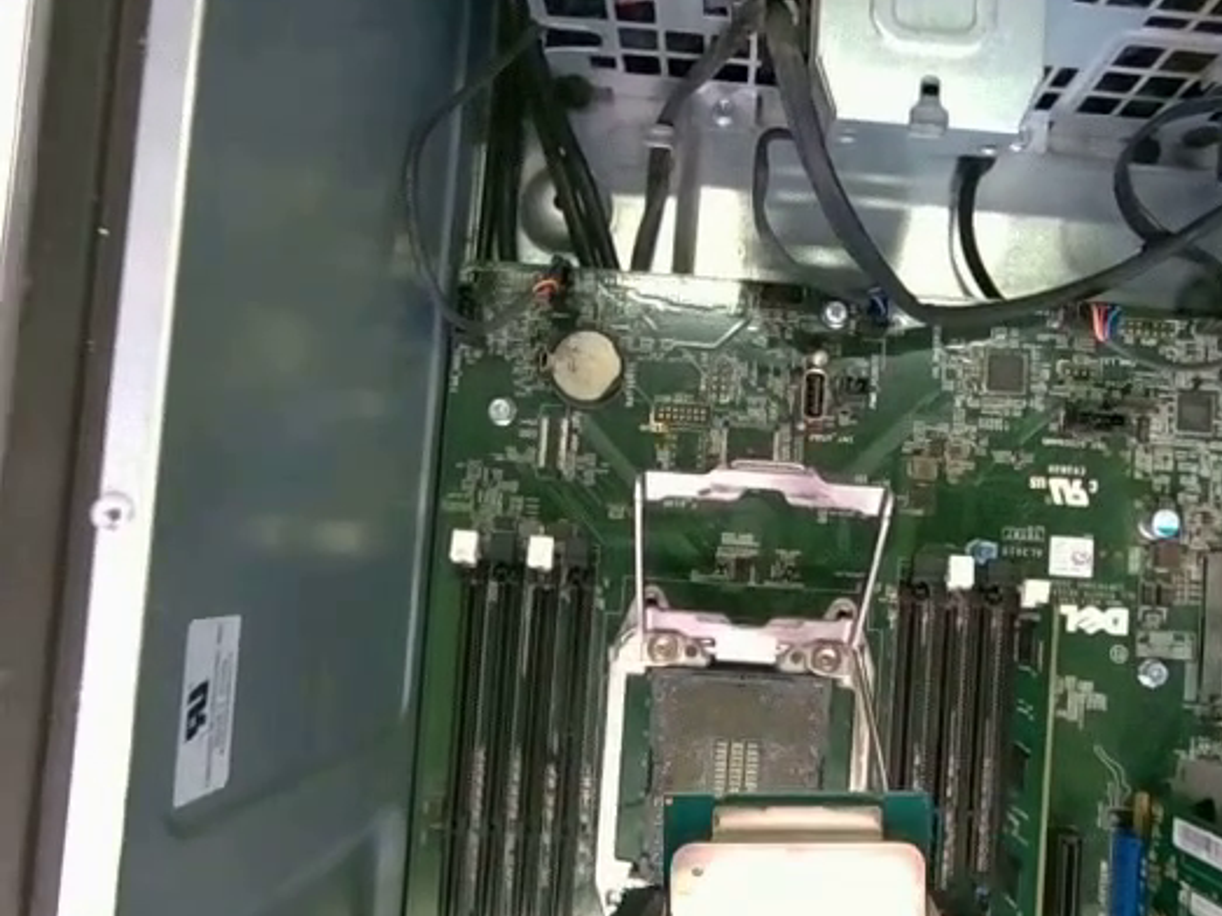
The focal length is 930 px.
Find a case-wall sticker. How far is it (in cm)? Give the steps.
Pixel: (209, 709)
Edges: (200, 797), (214, 618)
Size in the image = √((214 - 200)² + (797 - 618)²) = 180 px
Real size ≈ 3.0 cm
Depth = focal length × real size / size in the image = 930 × 3.0 / 180 = 15.5 cm
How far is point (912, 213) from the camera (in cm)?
29.1
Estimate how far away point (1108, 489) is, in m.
0.275
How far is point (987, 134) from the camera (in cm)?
19.7
